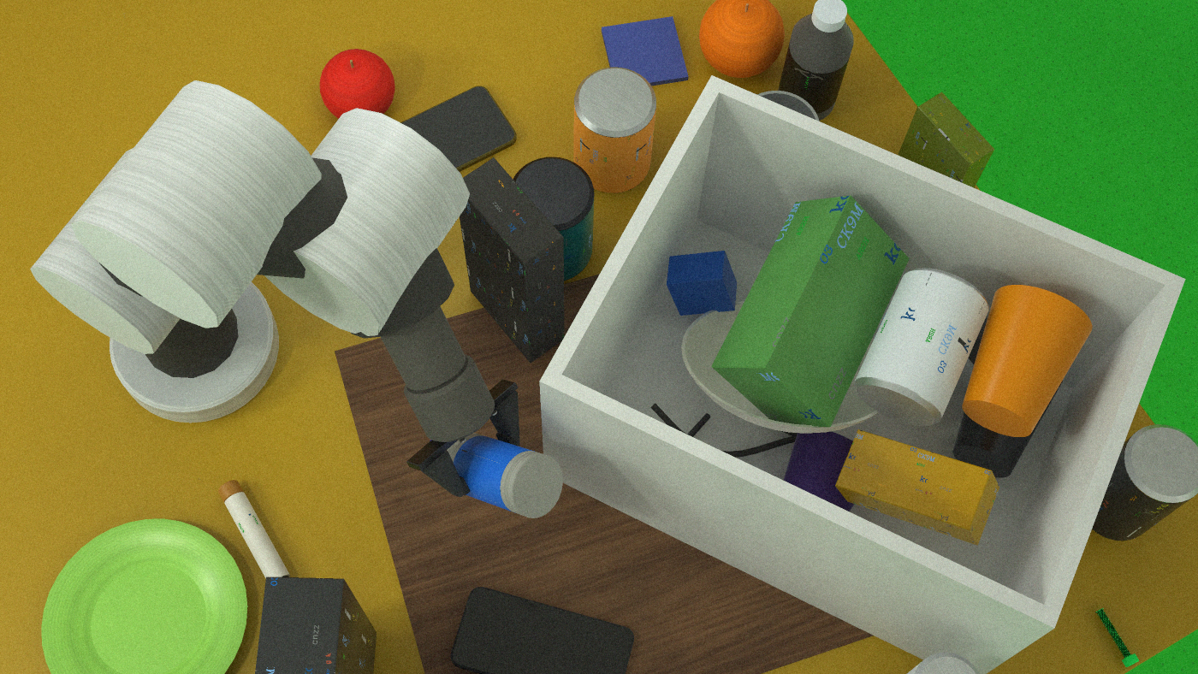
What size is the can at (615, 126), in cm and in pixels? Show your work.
True size ≈ 12.1 cm
Opposite edges: (615, 67), (615, 192)
Apparent size = 192 − 67 = 125 px
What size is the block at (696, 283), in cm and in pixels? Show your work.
True size ≈ 6.1 cm
Opposite edges: (667, 286), (735, 280)
Apparent size = √((735 − 667)² + (286 − 280)²) = 68 px
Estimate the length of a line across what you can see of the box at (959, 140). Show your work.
True size ≈ 8.0 cm
Opposite edges: (912, 120), (991, 154)
Apparent size = √((991 − 912)² + (154 − 120)²) = 86 px
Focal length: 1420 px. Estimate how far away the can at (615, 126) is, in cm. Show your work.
Depth = focal length × true size ÷ apparent size = 1420 × 12.1 ÷ 125 = 137.5 cm
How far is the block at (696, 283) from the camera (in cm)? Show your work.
Depth = focal length × true size ÷ apparent size = 1420 × 6.1 ÷ 68 = 127.4 cm
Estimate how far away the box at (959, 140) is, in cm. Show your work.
Depth = focal length × true size ÷ apparent size = 1420 × 8.0 ÷ 86 = 132.1 cm
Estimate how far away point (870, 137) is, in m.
1.387
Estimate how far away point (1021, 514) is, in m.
1.233
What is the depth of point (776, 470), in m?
1.244
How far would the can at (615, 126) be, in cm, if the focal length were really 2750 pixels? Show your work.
Depth = focal length × true size ÷ apparent size = 2750 × 12.1 ÷ 125 = 266.2 cm
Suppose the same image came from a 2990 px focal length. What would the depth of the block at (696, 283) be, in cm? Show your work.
Depth = focal length × true size ÷ apparent size = 2990 × 6.1 ÷ 68 = 268.2 cm
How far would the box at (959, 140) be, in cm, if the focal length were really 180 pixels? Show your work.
Depth = focal length × true size ÷ apparent size = 180 × 8.0 ÷ 86 = 16.7 cm
